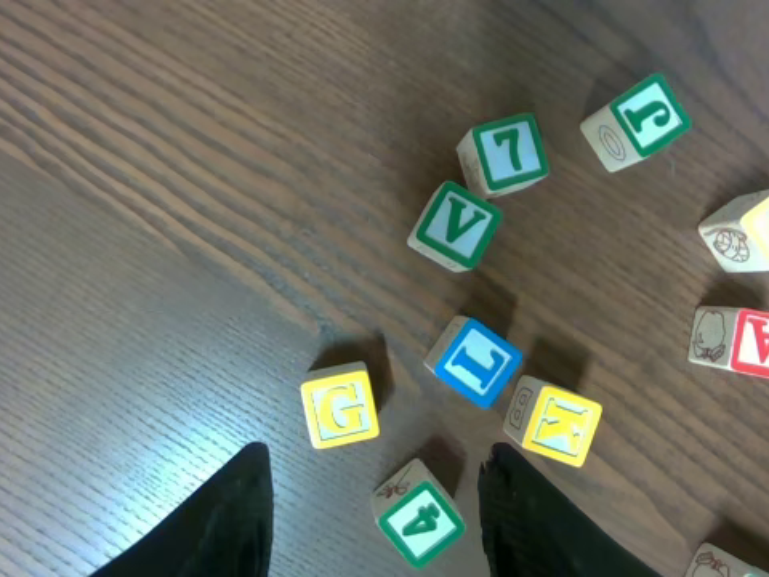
Question: So if I just push forward from here, do I pass within 5 centimetres of the blue block at <481, 361>? Yes or no?
Answer: No.

Question: Which of the yellow cube at <342, 417> or the yellow block at <566, 414> is nearest the gripper's fingertips?
Answer: The yellow cube.

